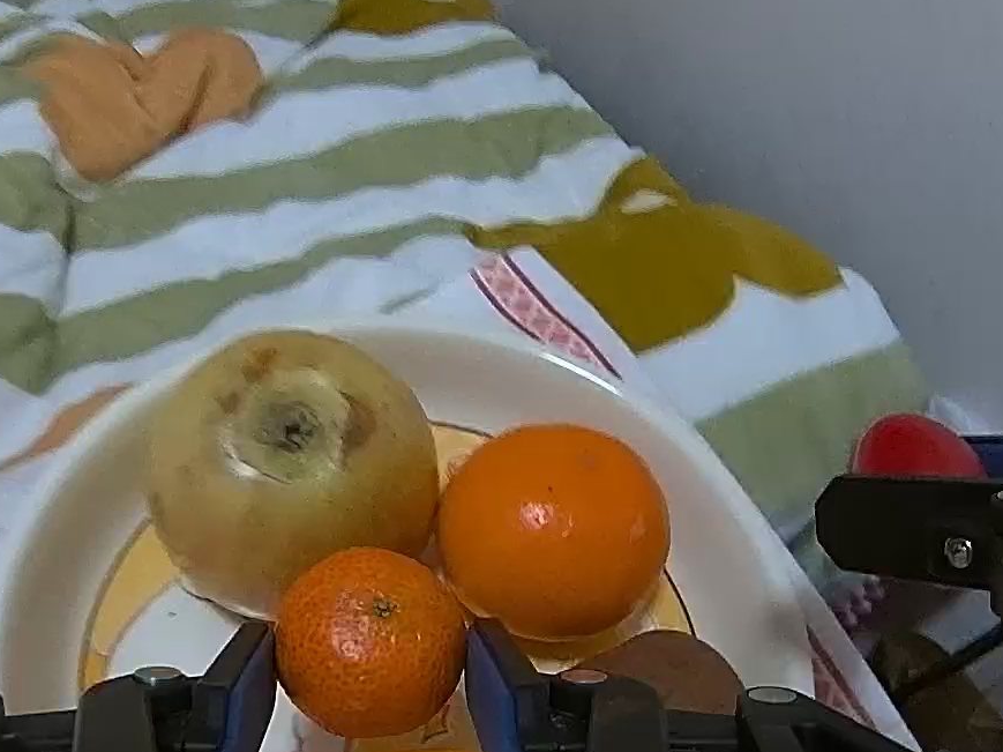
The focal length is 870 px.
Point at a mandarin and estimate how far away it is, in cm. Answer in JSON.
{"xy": [555, 515], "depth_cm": 19.8}
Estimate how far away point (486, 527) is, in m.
0.202
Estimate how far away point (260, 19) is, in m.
0.788
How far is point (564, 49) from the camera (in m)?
0.977
